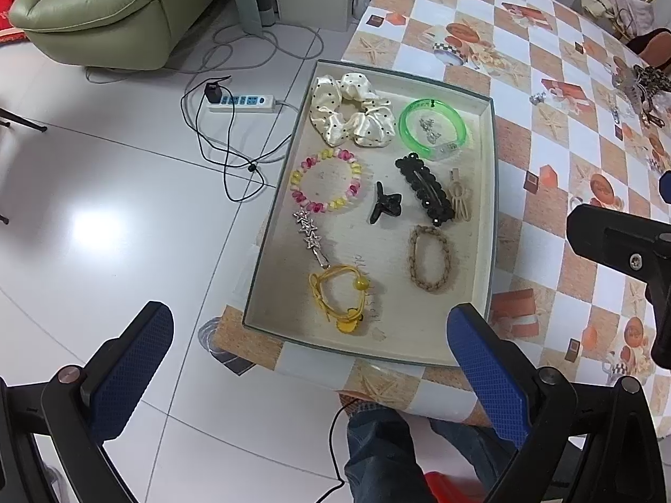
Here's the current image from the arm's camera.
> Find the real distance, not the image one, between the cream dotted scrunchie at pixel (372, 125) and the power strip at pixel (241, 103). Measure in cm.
roughly 80.4 cm
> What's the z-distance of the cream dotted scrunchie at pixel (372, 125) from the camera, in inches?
Around 12.6 in.
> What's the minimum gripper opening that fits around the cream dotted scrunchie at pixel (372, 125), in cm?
Around 8.8 cm, I'd say.
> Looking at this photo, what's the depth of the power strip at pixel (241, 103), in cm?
Approximately 102.4 cm.
